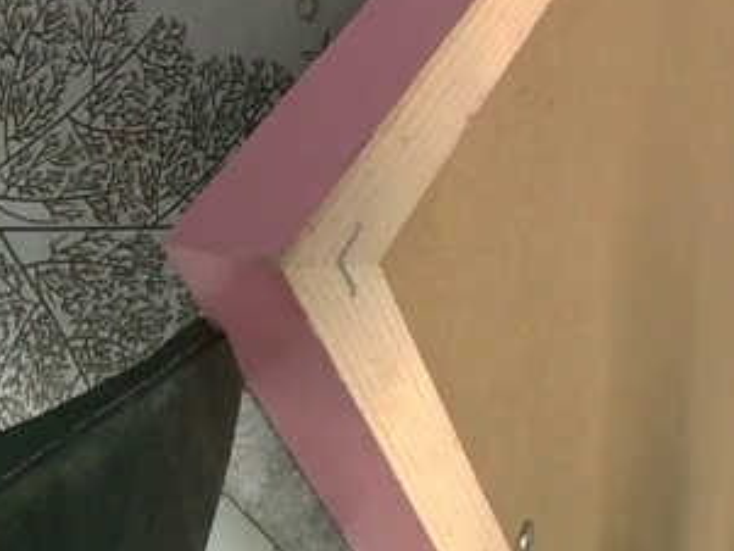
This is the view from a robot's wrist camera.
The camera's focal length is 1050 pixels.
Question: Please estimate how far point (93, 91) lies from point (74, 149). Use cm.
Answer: Roughly 1.0 centimetres.

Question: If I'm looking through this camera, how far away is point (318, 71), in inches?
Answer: Looks like 6.0 inches.

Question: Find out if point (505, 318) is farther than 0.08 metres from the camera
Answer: Yes.

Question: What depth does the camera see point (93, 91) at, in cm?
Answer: The depth is 18.4 centimetres.

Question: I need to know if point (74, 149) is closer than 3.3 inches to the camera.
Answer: No.

